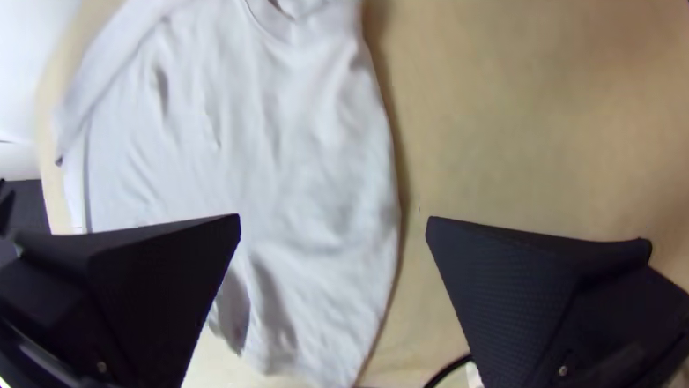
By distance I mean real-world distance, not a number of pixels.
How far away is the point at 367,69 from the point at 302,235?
0.433ft

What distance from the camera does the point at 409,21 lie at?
17.7cm

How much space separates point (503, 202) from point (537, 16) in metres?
0.128

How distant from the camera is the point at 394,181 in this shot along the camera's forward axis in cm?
19.9

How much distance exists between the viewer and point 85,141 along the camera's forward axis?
354mm

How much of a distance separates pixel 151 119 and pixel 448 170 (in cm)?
29.9

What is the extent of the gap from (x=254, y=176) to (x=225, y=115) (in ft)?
0.196

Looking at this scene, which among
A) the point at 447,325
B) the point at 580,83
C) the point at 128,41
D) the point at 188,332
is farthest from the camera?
the point at 128,41

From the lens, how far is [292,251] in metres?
0.237

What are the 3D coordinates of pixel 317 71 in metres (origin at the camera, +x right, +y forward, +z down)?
(-0.019, 0.205, -0.087)

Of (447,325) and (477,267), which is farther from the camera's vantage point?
(447,325)

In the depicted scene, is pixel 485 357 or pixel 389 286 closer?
pixel 485 357

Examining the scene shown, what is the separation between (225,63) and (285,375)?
0.307m

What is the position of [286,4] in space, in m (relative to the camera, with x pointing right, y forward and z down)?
(-0.046, 0.203, -0.149)

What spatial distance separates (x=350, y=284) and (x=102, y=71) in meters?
0.439

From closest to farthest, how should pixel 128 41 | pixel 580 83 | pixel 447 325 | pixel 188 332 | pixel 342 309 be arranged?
pixel 188 332 → pixel 580 83 → pixel 447 325 → pixel 342 309 → pixel 128 41

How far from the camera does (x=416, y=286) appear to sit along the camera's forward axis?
0.681 feet

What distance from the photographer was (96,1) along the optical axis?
12.53 inches

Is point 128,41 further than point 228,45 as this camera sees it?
Yes

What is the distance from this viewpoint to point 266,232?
243 mm

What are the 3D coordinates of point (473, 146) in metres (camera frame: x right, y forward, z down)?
(0.083, 0.179, -0.028)

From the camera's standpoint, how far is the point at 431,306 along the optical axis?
0.676 feet

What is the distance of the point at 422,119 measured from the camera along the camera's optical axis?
7.38 inches
